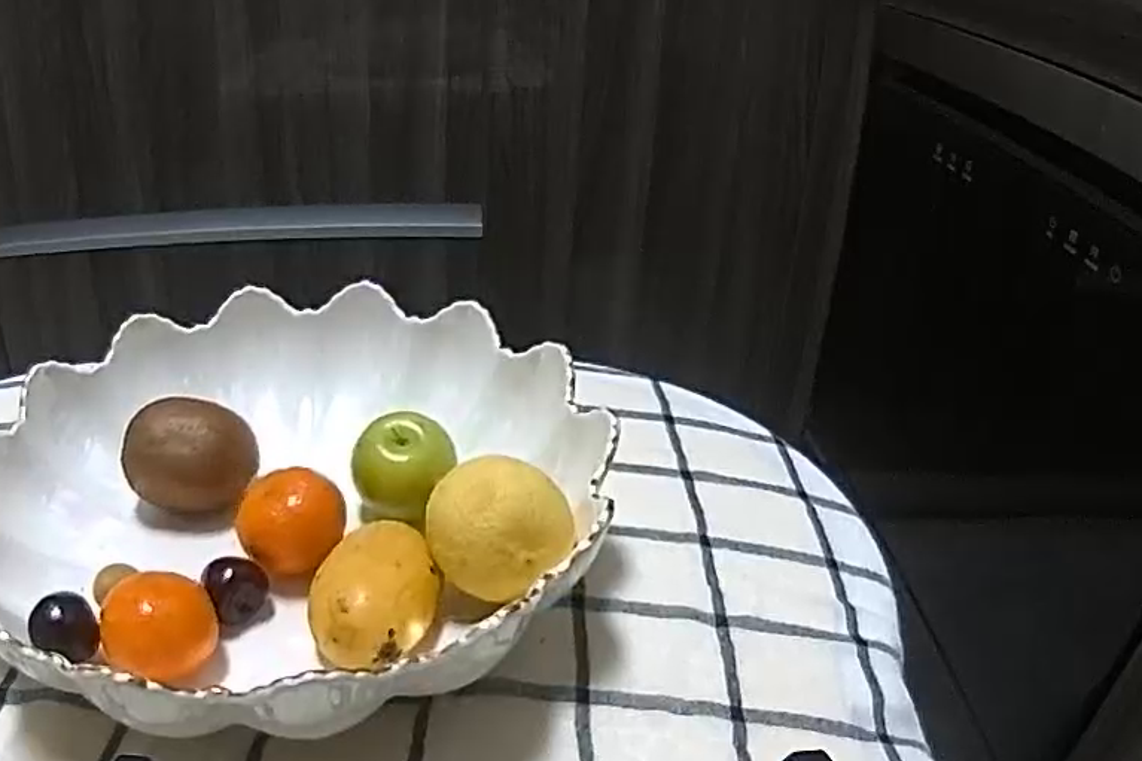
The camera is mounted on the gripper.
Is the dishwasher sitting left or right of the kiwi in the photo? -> right
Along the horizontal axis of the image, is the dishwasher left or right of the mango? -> right
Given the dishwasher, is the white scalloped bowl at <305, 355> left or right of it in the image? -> left
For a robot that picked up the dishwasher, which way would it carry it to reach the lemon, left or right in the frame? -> left
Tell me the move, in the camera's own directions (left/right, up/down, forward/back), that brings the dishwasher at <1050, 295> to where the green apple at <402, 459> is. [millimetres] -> left by 450 mm, then down by 136 mm, then back by 163 mm
